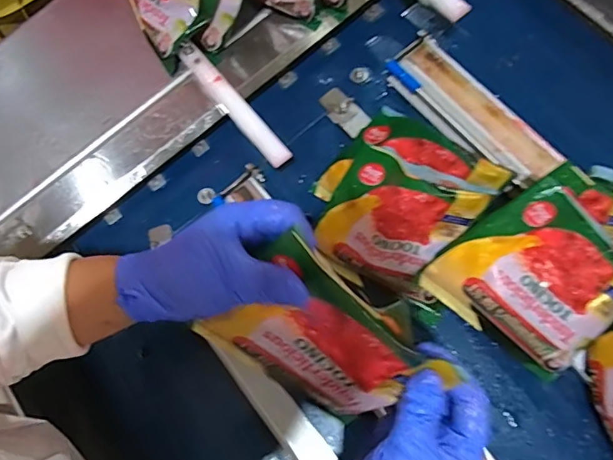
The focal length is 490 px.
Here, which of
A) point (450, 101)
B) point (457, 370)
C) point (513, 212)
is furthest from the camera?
point (450, 101)

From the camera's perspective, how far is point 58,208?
0.505m

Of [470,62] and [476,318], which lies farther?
[470,62]

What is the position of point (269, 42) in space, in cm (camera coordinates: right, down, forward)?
(-4.2, -20.6, 53.9)

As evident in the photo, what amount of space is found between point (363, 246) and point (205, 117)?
0.221 metres

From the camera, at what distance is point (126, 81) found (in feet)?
1.780

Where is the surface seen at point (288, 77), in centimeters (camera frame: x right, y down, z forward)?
(-2.3, -17.4, 56.4)

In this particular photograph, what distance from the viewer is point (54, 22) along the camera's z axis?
0.564 metres

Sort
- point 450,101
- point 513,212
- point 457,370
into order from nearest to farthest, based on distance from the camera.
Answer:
point 457,370 → point 513,212 → point 450,101

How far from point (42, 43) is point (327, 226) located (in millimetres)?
406

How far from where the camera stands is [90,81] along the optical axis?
54.4 cm

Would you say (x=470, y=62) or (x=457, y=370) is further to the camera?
(x=470, y=62)

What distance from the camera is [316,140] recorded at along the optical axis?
54.4 centimetres

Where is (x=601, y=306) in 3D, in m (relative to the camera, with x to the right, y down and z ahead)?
(0.244, 0.065, 0.447)

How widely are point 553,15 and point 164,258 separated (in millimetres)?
500

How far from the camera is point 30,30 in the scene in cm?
56.3

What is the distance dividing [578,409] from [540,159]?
227 millimetres

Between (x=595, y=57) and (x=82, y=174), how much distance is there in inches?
21.79

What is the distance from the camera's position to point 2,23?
2.117 ft

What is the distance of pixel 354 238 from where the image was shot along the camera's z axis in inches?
18.90

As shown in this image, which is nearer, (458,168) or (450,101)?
(458,168)

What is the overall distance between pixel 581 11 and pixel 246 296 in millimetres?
503

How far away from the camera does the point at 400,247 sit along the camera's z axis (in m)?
0.468
